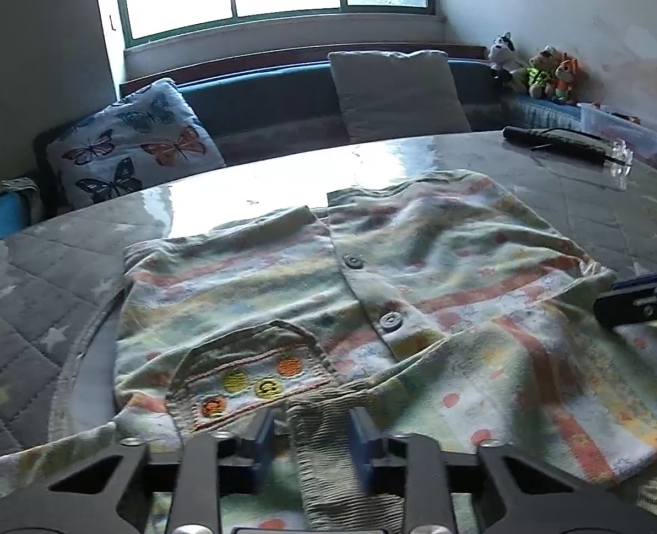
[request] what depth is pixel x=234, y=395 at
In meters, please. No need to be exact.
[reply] 0.19 m
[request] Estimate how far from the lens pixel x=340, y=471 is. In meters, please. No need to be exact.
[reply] 0.14 m
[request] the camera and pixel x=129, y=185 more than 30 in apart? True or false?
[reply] True
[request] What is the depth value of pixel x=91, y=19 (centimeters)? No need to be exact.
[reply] 138 cm
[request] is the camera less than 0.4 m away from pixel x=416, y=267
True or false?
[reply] True
